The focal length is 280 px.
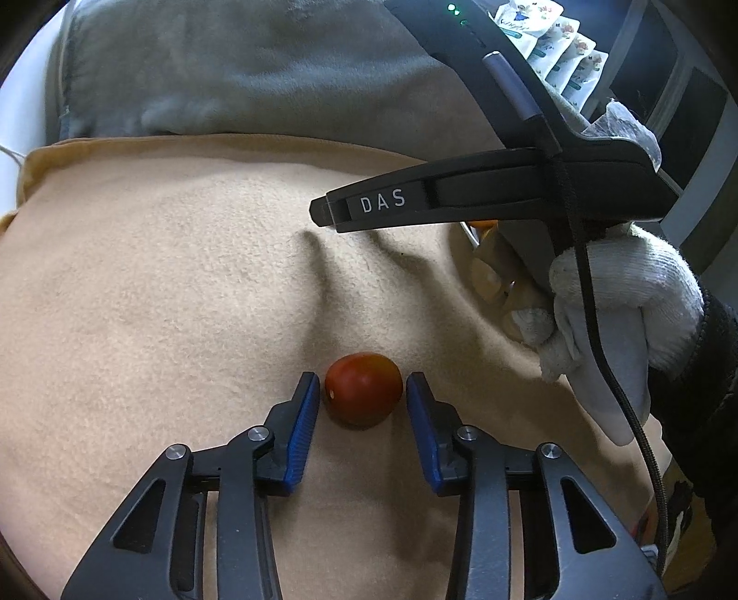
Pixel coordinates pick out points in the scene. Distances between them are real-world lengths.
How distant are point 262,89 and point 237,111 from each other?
31 millimetres

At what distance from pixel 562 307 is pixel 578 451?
0.131m

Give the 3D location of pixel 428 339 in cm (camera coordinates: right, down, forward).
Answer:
(3.8, 1.9, 16.2)

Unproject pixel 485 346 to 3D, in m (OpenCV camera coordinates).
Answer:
(0.079, 0.026, 0.172)

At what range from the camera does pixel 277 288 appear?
0.494 feet

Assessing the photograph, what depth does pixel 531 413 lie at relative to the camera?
14.9 cm

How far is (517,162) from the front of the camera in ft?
0.221

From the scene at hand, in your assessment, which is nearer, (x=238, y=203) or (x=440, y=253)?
(x=238, y=203)

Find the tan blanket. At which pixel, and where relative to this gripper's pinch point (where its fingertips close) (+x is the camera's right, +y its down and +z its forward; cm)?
[151, 295], offset (-11.3, -4.1, -1.0)

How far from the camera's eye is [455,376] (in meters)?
0.152

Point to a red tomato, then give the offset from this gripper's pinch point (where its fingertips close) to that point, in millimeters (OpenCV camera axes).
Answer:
(363,388), offset (0, -3, -24)

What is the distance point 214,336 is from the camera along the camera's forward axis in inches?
4.84

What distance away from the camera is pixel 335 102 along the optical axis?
20.0 cm

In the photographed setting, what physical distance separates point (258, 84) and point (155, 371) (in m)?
0.225

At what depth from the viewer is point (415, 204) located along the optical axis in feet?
0.326

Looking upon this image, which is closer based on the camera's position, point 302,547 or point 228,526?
point 228,526

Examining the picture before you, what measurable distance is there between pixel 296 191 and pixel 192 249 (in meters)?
0.096

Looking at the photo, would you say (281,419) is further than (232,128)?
No

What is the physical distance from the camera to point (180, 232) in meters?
0.149
